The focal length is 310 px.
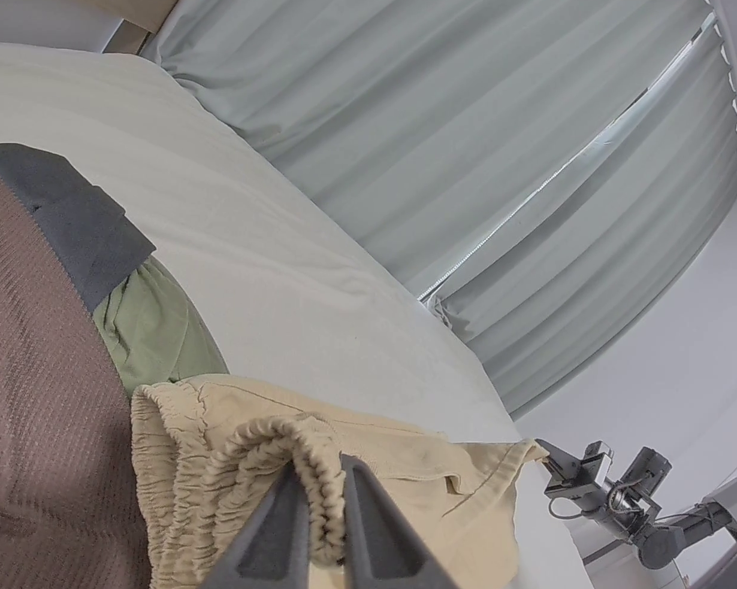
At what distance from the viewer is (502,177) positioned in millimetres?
1166

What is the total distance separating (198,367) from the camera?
0.560 ft

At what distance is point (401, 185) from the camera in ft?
3.692

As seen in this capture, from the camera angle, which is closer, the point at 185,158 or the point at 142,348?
the point at 142,348

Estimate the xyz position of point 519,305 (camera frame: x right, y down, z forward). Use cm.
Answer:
(79.6, 5.6, 157.6)

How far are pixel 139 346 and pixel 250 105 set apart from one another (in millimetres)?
984

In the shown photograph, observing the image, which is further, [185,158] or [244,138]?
[244,138]

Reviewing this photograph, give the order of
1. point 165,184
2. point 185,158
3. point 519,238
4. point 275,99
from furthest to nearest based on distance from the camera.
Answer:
point 519,238 → point 275,99 → point 185,158 → point 165,184

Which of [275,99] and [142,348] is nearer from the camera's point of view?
[142,348]

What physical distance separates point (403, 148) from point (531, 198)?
24.00 inches

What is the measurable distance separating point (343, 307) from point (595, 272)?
162.3 cm

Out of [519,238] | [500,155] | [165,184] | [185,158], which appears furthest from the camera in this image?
[519,238]

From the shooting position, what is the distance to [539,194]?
1.234 m

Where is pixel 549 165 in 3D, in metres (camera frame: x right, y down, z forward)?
(0.765, -0.530, 1.170)

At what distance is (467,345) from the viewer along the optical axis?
5.424 ft

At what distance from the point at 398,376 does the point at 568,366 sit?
73.93 inches

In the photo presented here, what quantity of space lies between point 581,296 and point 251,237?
5.960 feet

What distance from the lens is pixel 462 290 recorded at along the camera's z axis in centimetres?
147.1

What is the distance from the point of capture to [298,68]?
82.6 centimetres

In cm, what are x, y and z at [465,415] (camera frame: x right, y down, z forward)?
(24.0, 28.7, 71.5)

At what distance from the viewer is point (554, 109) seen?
1.044 metres

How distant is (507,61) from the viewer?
92.2 cm

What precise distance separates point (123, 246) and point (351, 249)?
2.801ft
